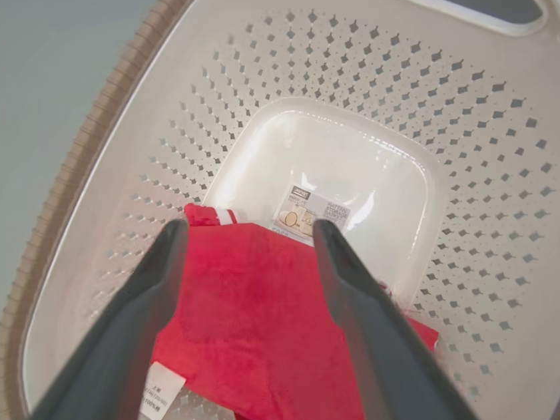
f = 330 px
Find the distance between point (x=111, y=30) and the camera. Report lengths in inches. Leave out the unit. 12.5
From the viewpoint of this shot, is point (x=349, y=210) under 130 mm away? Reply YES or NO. NO
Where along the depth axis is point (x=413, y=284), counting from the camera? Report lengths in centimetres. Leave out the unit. 25.4
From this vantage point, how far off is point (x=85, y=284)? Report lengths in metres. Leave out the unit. 0.181
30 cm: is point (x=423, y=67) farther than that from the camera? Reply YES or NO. NO
